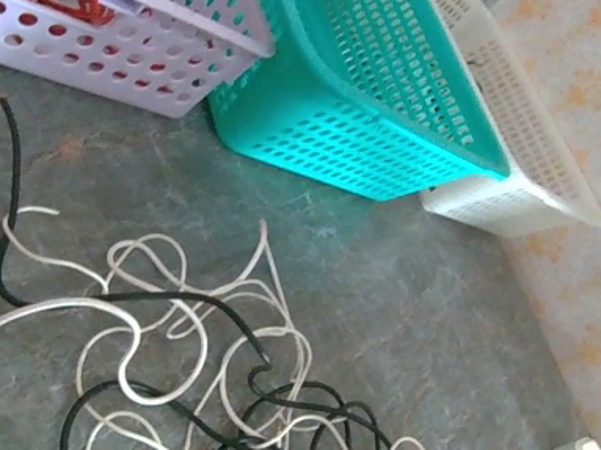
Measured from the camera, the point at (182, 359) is 30.3 cm away.
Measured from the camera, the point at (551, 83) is 79.5 cm away.
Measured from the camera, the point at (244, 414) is 30.8 cm away.
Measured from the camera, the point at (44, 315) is 25.9 cm away.
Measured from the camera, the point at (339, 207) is 49.7 cm away.
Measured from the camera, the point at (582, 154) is 75.9 cm away.
